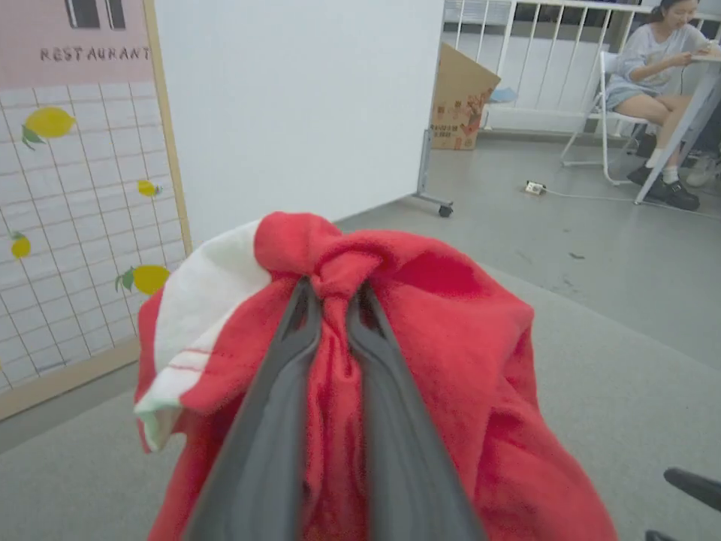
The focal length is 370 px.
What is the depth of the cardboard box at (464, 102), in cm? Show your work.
Physical span: about 57.5 cm
Edges: (457, 148), (471, 59)
Apparent span = sqrt((471 - 457)^2 + (148 - 59)^2) = 90 px
Distance from the camera = focal length * physical span / apparent span = 370 * 57.5 / 90 = 236.4 cm
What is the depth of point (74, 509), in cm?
26.8
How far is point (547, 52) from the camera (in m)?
2.737
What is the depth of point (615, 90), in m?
1.904
